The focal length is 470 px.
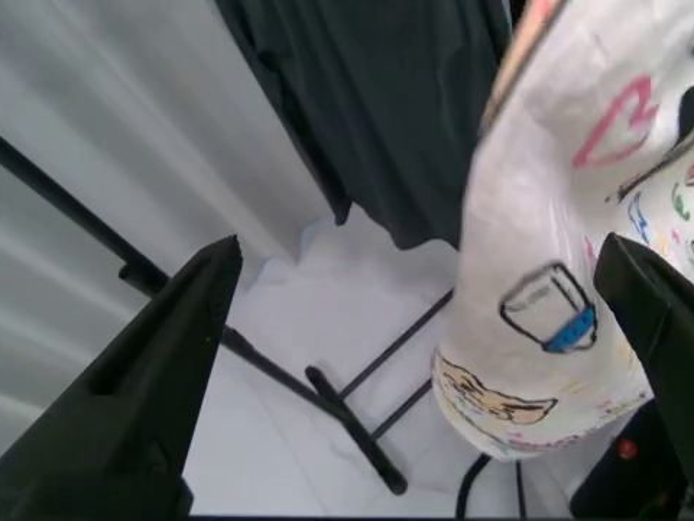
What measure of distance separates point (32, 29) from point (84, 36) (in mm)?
84

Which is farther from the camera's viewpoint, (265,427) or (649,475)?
(265,427)

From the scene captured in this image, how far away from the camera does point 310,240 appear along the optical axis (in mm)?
1570

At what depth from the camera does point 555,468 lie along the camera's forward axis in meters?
0.73

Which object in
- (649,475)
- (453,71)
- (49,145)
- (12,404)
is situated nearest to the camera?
(453,71)

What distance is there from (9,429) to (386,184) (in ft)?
4.07

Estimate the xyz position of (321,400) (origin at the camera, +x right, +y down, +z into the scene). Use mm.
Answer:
(-51, 300, 1011)

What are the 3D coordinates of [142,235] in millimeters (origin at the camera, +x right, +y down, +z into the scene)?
(-548, -68, 1307)

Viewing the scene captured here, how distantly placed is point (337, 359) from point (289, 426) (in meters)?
0.21

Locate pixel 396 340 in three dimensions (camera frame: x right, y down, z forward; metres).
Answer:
(0.136, 0.213, 1.238)

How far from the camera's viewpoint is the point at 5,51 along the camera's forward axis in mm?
936

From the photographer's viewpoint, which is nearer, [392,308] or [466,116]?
[466,116]

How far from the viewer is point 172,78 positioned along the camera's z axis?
42.82 inches

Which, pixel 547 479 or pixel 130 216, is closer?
pixel 547 479

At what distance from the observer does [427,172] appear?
754 mm

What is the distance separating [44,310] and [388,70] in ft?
3.60

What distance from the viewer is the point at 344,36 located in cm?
59.5

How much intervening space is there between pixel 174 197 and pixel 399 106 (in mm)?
822

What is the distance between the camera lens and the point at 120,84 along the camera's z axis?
3.464 ft

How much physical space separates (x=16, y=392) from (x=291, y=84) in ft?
3.75

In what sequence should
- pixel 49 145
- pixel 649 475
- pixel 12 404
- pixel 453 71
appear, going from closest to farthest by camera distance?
pixel 453 71 < pixel 649 475 < pixel 49 145 < pixel 12 404

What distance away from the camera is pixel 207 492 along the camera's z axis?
3.944 ft

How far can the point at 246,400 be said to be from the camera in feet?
4.34
